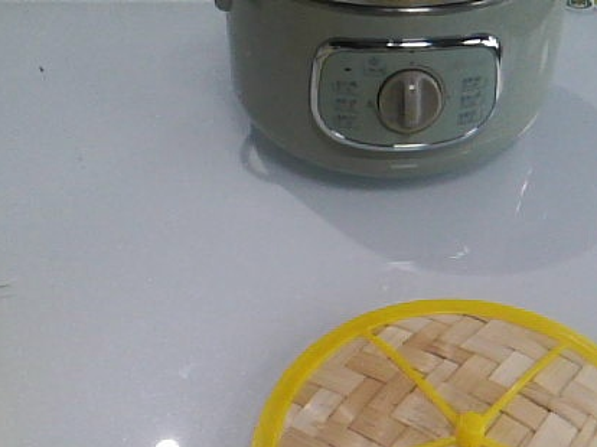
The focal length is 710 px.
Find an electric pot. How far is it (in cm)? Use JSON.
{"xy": [407, 84], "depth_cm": 43.5}
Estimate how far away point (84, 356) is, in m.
0.428
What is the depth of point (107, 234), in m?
0.496
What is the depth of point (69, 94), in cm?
60.6
